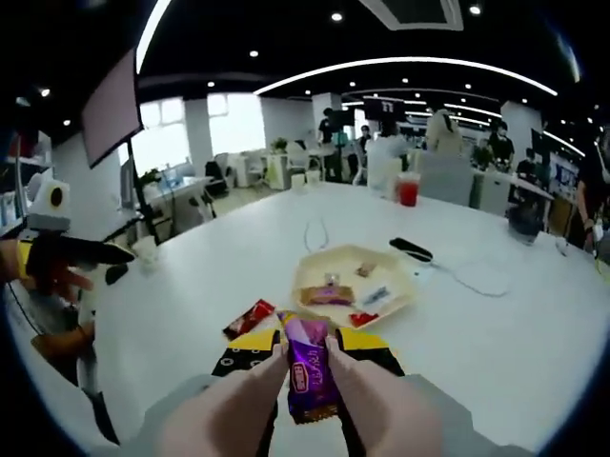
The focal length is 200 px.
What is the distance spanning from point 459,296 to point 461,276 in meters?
0.068

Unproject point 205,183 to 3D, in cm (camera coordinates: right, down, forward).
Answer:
(-113.9, -58.1, 196.3)

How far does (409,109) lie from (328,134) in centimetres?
345.7

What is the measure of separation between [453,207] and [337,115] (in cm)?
346.0

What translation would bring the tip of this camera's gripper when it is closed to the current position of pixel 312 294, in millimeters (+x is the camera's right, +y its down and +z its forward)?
(-6, 43, 199)

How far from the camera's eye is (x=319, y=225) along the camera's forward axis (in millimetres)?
614

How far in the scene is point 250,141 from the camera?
5.016 metres

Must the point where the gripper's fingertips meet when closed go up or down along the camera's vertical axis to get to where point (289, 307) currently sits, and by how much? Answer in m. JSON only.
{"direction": "down", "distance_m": 0.067}

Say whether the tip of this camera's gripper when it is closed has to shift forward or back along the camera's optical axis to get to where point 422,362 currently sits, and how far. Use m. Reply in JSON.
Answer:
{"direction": "forward", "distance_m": 0.074}

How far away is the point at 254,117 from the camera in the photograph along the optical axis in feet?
16.005

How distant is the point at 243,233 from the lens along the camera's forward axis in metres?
0.602

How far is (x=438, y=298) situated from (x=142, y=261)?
712 millimetres

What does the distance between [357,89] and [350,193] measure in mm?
5914

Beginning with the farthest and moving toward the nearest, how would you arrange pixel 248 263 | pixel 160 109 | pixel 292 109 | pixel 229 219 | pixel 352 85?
1. pixel 292 109
2. pixel 352 85
3. pixel 160 109
4. pixel 229 219
5. pixel 248 263

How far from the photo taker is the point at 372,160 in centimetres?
77.3

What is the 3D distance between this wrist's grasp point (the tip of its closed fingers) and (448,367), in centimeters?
22.5

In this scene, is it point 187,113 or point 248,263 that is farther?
point 187,113

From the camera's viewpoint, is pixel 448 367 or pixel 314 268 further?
pixel 314 268

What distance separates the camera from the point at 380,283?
0.349 meters

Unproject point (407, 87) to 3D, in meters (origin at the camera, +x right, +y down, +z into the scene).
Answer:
(2.760, -4.166, 3.974)

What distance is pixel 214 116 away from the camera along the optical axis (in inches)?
159.27

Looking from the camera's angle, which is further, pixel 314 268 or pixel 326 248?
pixel 326 248

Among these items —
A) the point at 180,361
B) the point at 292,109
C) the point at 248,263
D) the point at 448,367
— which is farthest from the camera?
the point at 292,109

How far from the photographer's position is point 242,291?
0.368 m

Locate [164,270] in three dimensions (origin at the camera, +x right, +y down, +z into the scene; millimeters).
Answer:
(-392, 95, 439)

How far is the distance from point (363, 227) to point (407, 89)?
601.2cm

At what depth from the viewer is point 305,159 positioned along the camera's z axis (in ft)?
10.924
